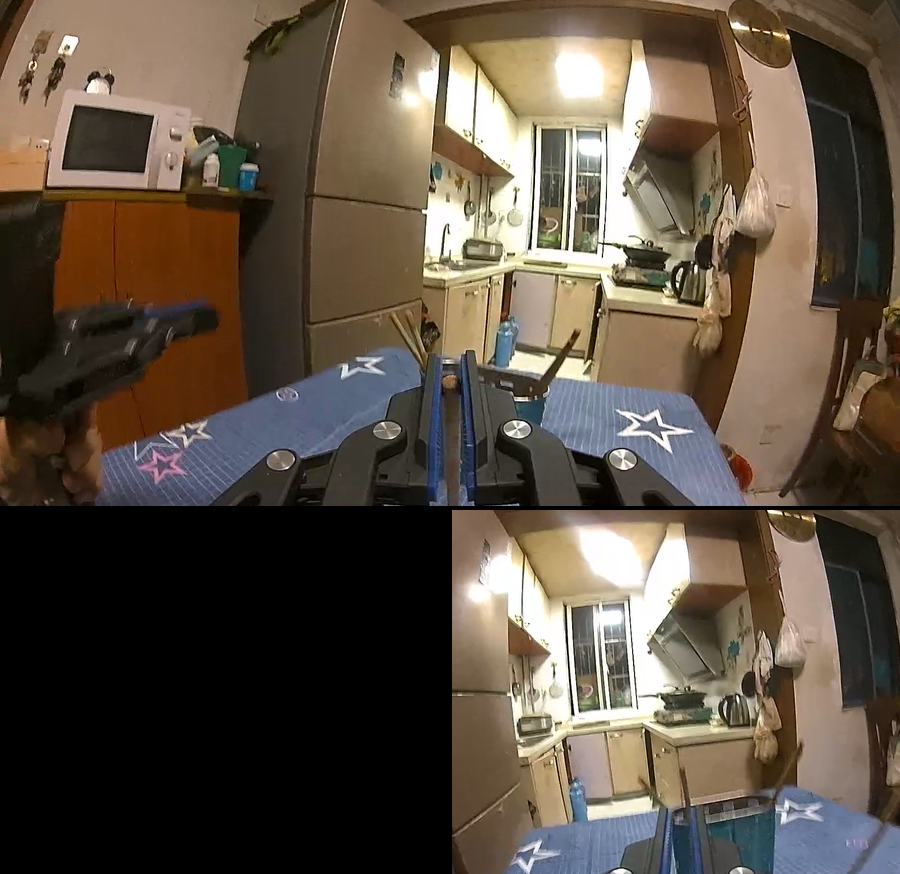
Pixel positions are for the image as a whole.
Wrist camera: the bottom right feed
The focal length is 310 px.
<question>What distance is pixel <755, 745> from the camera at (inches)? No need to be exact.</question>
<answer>68 in</answer>
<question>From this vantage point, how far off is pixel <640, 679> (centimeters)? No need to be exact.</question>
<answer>360 cm</answer>
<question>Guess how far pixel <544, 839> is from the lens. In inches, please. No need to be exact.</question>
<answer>24 in</answer>
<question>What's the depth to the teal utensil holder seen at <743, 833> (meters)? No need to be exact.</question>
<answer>0.35 m</answer>
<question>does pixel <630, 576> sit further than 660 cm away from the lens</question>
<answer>no</answer>
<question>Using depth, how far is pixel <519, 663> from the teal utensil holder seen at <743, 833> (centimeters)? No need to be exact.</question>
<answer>329 cm</answer>
